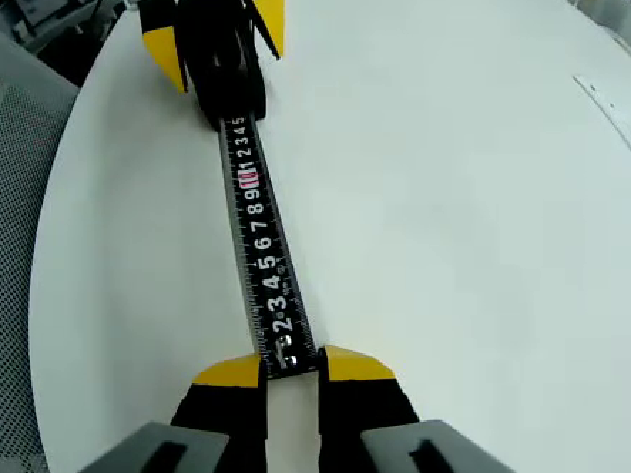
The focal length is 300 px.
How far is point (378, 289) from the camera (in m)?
0.138
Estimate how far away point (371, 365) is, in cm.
8.7
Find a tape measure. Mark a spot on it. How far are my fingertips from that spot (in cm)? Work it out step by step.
Where the fingertips would meet: at (306, 349), depth ≈ 12.5 cm
Tape measure: at (274, 304), depth ≈ 12.9 cm
Forward = object depth − fingertip depth = 12.9 − 12.5 = 0.4 cm
Right of the fingertips ≈ -1.4 cm
Down from the fingertips ≈ -2.1 cm
Straight-line distance = √(forward² + right² + down²) = √(0.4² + (-1.4)² + (-2.1)²) = 2.6 cm
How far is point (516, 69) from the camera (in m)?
0.225
